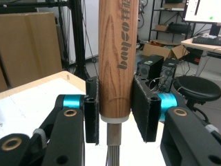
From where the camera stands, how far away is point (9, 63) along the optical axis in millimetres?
1699

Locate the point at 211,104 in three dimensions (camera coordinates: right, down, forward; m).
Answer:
(1.134, 0.237, 1.763)

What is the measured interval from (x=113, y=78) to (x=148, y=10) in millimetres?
3536

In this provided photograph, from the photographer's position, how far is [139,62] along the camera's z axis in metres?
1.810

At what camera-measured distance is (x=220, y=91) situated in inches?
42.71

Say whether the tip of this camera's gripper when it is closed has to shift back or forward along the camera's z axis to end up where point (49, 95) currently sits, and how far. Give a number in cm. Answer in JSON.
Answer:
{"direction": "forward", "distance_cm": 54.5}

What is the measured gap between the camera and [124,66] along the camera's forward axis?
91 millimetres

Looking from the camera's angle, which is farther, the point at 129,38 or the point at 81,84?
the point at 81,84

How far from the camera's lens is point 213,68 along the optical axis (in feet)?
5.775

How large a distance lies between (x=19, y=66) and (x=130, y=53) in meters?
2.063

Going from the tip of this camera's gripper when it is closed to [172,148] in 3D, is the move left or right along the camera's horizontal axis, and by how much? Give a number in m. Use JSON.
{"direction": "right", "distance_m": 0.028}

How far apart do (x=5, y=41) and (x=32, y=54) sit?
0.330 metres

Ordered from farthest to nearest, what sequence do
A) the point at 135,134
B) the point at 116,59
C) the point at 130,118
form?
the point at 130,118
the point at 135,134
the point at 116,59

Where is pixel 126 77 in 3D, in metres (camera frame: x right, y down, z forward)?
(0.010, -0.003, 0.093)

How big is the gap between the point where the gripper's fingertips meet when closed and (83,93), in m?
0.573

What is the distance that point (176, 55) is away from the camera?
250.5cm

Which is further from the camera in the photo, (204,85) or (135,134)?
(204,85)

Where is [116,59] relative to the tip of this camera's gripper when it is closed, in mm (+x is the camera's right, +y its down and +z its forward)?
(2, -20, -24)

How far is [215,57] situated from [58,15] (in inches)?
81.36

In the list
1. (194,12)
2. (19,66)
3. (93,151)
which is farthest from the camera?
(19,66)

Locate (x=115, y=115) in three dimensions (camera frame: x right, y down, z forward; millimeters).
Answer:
(3, 20, 96)

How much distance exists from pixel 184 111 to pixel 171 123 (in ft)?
0.033

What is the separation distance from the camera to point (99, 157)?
0.390m

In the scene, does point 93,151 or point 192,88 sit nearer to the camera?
point 93,151

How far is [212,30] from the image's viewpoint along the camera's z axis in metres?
1.590

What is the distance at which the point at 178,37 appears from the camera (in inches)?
117.97

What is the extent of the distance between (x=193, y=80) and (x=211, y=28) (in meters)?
0.743
